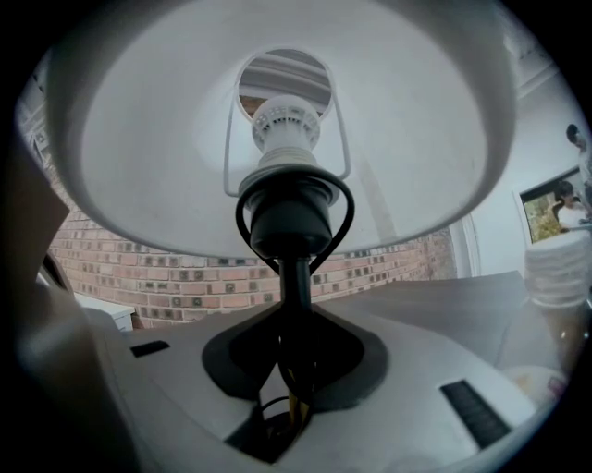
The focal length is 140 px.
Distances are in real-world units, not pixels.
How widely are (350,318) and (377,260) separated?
61.2cm

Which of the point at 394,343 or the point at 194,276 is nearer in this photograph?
the point at 394,343

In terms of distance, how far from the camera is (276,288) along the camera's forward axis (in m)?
0.630

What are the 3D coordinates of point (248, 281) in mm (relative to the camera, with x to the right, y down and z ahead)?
(-225, 216, 597)

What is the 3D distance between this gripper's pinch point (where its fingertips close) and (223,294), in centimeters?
58.6

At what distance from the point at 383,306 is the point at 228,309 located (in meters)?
0.647

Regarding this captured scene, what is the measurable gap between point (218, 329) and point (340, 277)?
64.0 cm

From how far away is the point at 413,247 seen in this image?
108.7 cm

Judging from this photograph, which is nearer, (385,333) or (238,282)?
(385,333)

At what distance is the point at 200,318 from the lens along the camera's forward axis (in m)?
0.482

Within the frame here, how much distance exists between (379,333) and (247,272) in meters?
0.552

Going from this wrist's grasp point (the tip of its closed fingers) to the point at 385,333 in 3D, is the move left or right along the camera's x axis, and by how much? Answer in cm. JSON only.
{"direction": "right", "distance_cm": 22.7}

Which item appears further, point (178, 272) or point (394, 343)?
point (178, 272)

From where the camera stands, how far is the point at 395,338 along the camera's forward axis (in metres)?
0.235

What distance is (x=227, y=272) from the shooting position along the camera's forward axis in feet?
1.890

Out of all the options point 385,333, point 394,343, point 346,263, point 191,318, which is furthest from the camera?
point 346,263

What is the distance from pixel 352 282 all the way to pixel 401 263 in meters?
0.562

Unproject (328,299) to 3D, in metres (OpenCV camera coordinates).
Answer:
(0.164, 0.349, 0.688)

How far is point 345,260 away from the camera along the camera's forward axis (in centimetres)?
79.5

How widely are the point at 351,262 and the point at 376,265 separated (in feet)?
0.773

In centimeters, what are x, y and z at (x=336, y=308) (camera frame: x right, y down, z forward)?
(16.3, 31.5, 54.0)

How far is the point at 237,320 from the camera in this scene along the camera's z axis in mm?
459

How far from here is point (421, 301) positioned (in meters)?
0.392

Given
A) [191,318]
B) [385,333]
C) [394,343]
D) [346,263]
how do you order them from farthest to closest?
[346,263]
[191,318]
[385,333]
[394,343]

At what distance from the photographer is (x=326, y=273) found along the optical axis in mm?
733

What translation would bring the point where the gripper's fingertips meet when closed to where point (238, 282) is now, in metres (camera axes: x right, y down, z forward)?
(-0.261, 0.165, 0.475)
